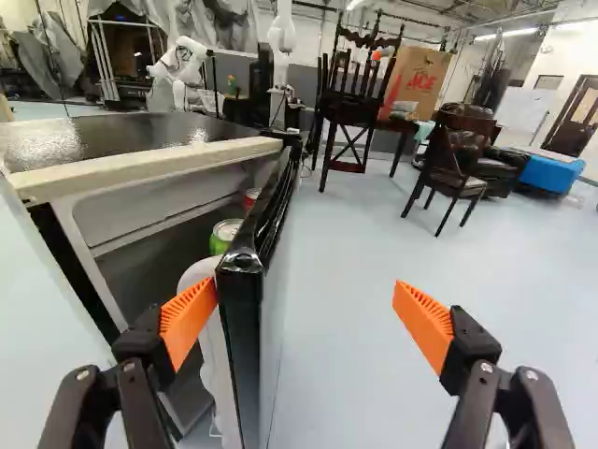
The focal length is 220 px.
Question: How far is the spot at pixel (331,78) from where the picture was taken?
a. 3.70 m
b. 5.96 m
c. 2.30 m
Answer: c

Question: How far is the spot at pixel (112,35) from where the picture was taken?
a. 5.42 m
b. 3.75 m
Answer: b

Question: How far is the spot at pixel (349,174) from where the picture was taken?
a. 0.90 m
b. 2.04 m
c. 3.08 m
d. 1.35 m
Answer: c

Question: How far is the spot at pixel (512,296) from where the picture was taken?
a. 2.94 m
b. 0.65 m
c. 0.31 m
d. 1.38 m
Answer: d

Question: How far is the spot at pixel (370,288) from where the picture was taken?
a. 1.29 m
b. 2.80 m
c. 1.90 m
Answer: a

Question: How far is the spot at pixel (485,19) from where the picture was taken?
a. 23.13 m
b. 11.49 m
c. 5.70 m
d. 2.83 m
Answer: c

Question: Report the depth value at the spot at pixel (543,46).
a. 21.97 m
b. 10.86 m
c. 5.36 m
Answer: c

